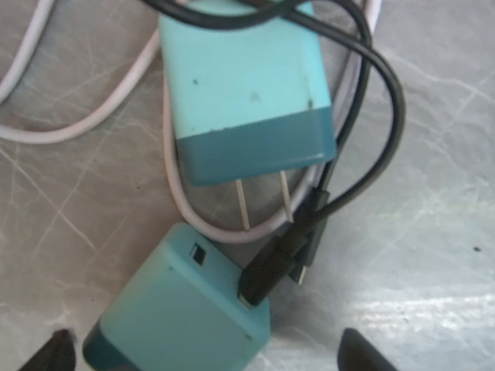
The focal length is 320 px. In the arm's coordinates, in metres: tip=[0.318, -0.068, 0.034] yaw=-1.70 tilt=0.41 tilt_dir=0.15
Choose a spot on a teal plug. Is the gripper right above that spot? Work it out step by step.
Teal plug: at (182, 344)
Spot straight below the gripper: (209, 346)
Error right in the picture: about -0.006 m
Error up in the picture: about 0.003 m
Picture right, in the arm's axes = (cos(yaw), sin(yaw)) = (cos(-1.70), sin(-1.70)) = (-0.129, -0.992)
Picture up, in the arm's axes = (-sin(yaw), cos(yaw)) = (0.992, -0.129)
Move = error right * picture right + error up * picture up = -0.006 * (-0.129, -0.992) + 0.003 * (0.992, -0.129) = (0.004, 0.006) m
Target = tip + move = (0.318, -0.068) + (0.004, 0.006) = (0.322, -0.062) m
Distance to move = sqrt(0.004^2 + 0.006^2) = 0.007 m
Lined up (within 0.02 m)? 0.007 < 0.02, so yes
